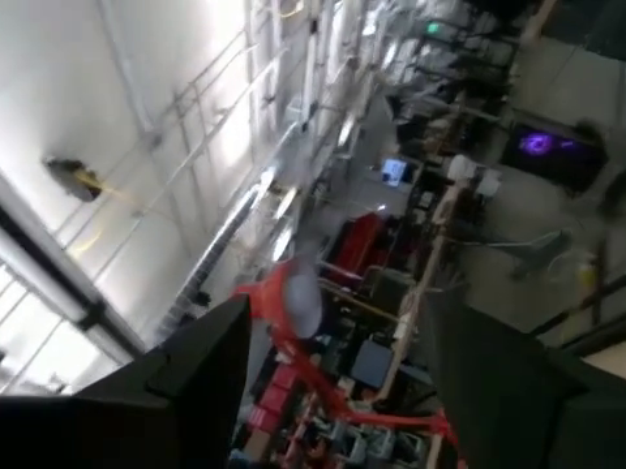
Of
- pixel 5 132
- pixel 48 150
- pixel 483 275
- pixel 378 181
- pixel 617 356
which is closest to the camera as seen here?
pixel 617 356

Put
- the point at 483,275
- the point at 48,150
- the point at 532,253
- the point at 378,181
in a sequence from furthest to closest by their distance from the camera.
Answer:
the point at 378,181
the point at 483,275
the point at 532,253
the point at 48,150

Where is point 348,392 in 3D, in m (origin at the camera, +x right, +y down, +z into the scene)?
(0.207, 0.924, 2.450)

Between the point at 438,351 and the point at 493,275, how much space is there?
4174 millimetres

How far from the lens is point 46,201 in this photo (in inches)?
88.07

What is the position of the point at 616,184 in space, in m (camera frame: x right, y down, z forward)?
(1.725, -0.286, 2.452)

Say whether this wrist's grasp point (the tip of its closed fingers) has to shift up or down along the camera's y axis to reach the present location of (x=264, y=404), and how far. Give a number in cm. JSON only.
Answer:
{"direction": "down", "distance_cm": 92.6}

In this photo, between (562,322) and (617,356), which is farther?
(562,322)

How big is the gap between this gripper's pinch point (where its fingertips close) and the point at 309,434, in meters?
2.446

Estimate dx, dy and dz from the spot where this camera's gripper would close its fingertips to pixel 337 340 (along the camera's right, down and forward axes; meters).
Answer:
(0.142, 0.640, 2.502)

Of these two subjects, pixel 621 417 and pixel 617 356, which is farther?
pixel 617 356

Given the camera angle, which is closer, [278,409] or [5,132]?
[5,132]

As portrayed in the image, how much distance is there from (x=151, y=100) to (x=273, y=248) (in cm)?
238.6

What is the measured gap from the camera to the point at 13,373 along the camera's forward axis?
8.258ft

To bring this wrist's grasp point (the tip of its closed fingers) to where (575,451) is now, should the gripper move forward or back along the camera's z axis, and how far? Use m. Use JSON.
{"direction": "back", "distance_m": 0.053}

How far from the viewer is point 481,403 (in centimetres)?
7.8

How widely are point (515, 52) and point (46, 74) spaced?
437.5cm

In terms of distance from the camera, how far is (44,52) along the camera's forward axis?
1.938m

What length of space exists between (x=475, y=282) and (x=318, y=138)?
2.275m

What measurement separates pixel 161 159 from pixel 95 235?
0.726 meters

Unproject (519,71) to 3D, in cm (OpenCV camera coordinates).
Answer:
(218.9, -173.8, 453.2)

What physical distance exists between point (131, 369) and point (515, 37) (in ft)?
17.404

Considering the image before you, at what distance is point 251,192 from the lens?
430.7 centimetres

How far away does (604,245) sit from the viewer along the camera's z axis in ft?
7.753

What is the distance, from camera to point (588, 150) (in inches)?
93.19

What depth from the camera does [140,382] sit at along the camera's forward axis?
5.9cm

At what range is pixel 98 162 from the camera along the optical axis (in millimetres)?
2500
